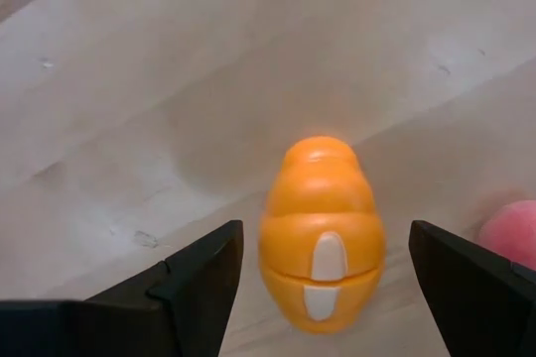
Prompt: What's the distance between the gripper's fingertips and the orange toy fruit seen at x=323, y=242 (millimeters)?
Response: Roughly 16 mm.

